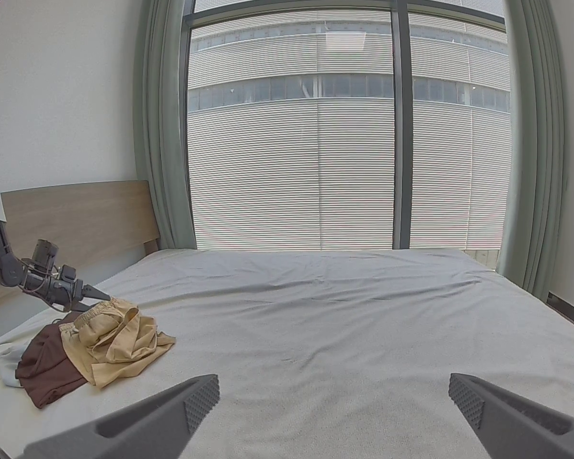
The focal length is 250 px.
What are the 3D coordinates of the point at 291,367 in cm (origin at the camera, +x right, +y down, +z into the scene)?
(0.1, 30.1, 50.0)

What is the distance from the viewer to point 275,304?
0.807 meters

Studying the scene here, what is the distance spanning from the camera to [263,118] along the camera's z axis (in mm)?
1565

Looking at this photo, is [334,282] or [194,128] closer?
[334,282]

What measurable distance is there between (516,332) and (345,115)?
1.454 metres

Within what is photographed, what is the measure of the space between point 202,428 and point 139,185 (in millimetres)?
1543

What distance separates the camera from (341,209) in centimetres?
157.3

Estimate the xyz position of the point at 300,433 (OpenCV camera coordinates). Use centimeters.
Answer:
(0.9, 33.2, 33.1)

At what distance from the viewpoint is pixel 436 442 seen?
0.252 meters

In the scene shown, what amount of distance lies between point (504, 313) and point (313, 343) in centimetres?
61.2

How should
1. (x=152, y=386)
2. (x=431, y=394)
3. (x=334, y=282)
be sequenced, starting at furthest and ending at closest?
1. (x=334, y=282)
2. (x=152, y=386)
3. (x=431, y=394)

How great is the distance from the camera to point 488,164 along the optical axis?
4.071 ft

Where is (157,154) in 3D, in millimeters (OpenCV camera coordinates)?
(-836, -486, 1521)

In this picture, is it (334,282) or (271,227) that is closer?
(334,282)

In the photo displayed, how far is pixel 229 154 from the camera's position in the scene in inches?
64.41

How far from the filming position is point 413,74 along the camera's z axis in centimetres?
126.7

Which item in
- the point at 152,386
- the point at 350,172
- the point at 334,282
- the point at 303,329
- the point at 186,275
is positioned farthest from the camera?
the point at 350,172

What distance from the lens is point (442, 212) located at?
1352mm

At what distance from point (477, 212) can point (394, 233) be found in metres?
0.576

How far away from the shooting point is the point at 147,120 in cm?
148.8

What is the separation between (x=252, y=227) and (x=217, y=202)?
0.960ft

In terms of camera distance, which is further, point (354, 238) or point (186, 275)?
point (354, 238)

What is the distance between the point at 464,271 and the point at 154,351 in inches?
48.19
